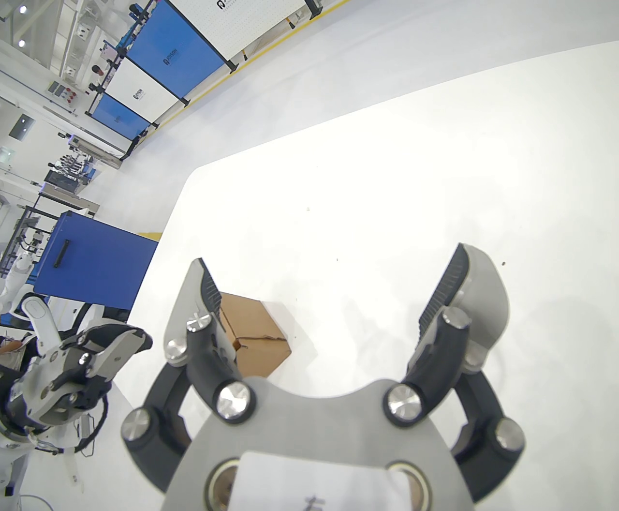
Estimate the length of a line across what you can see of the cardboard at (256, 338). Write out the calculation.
Physical size ≈ 10.3 cm
Opposite edges: (240, 296), (270, 373)
Size in the image = √((270 − 240)² + (373 − 296)²) = 83 px
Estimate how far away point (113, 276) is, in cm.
120.6
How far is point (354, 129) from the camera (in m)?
0.366
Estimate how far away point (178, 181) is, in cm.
266.4
